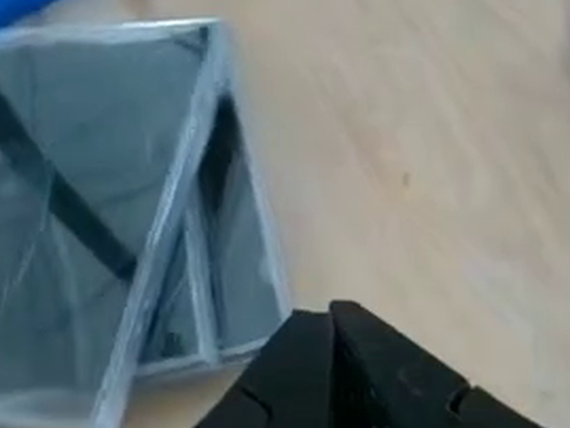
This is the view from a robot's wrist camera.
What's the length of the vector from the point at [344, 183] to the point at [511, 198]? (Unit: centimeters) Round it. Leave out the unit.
5

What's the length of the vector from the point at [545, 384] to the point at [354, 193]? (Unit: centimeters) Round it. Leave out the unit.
8

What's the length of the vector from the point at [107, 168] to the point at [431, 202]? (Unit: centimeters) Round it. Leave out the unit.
11

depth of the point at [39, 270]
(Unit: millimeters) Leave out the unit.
219

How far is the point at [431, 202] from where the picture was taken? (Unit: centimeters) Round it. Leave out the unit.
21

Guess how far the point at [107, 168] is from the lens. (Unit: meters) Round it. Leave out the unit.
0.24

